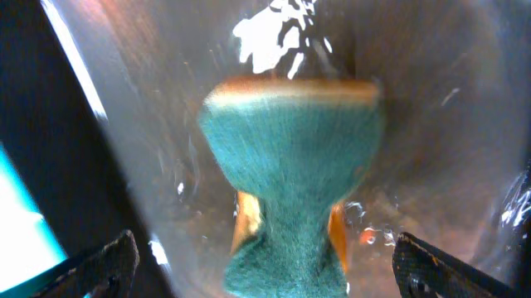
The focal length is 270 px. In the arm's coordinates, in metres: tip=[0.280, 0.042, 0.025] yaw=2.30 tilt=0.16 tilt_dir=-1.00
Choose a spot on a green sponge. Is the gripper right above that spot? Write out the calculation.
Green sponge: pixel (292, 131)
Spot straight below the gripper: (266, 230)
Gap right in the image ≈ 0.008 m
Gap up in the image ≈ 0.042 m
Image right, in the arm's axes = (cos(yaw), sin(yaw)) = (cos(2.30), sin(2.30)) = (-0.666, 0.746)
Image up, in the arm's axes = (-sin(yaw), cos(yaw)) = (-0.746, -0.666)
Move = gap right × image right + gap up × image up = 0.008 × (-0.666, 0.746) + 0.042 × (-0.746, -0.666) = (-0.037, -0.022) m
New position = tip + move = (0.280, 0.042) + (-0.037, -0.022) = (0.243, 0.020) m
Length of the move = √((-0.037)² + (-0.022)²) = 0.043 m
Lined up (within 0.02 m)? 0.043 ≥ 0.02, so no
